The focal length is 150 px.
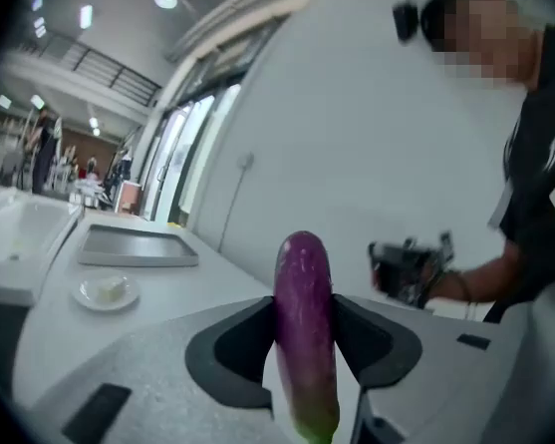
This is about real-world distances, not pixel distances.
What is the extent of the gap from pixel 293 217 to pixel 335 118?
513 millimetres

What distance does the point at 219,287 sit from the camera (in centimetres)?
43.4

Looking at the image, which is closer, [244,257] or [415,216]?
[415,216]

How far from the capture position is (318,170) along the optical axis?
616 mm

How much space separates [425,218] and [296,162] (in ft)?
1.933

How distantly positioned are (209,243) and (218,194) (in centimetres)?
30.8

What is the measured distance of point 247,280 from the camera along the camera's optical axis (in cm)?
53.7

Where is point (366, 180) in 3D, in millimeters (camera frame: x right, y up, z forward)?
(343, 166, 515)

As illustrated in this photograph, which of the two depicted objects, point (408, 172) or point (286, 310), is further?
point (408, 172)

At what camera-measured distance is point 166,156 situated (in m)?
2.137

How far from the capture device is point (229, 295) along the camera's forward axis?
40.8 cm

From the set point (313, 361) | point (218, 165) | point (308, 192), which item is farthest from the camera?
point (218, 165)

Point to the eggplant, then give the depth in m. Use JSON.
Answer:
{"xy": [305, 307], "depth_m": 0.079}

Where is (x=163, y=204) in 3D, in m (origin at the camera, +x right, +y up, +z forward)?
(-1.641, 0.255, 1.937)

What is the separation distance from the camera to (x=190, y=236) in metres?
0.824

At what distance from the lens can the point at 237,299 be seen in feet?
1.317

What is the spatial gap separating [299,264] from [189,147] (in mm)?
2189

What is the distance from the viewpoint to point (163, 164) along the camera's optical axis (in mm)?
2139
